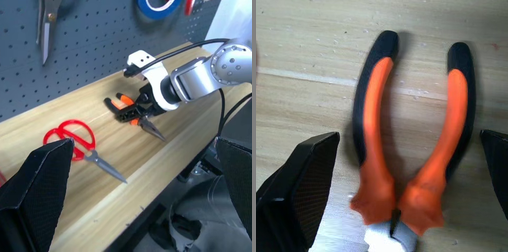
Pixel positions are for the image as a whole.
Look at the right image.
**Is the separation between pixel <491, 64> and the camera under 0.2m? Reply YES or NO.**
YES

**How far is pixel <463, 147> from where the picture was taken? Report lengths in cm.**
About 9.3cm

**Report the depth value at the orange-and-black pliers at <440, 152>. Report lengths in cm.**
About 9.2cm

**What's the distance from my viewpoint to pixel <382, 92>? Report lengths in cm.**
About 11.0cm

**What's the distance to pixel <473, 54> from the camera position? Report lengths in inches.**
About 4.3in

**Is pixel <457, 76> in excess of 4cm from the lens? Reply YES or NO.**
YES

